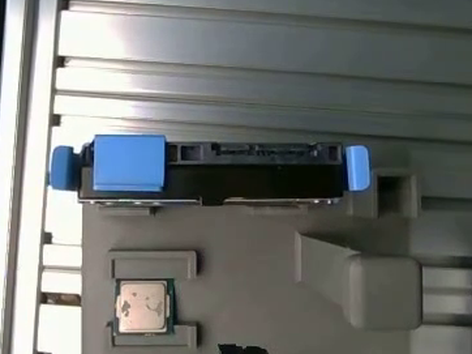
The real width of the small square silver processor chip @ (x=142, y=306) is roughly 1.3 in.
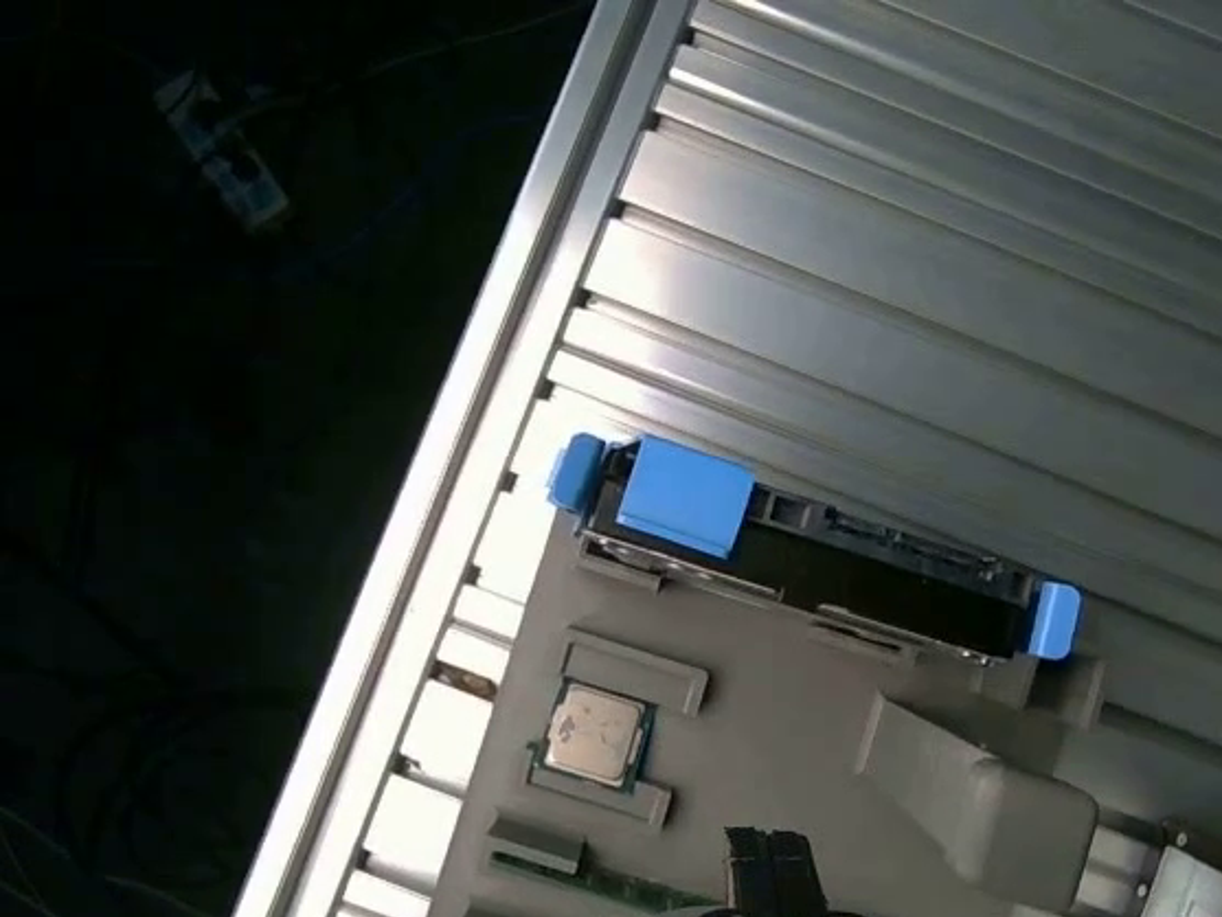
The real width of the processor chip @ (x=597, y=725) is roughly 1.3 in.
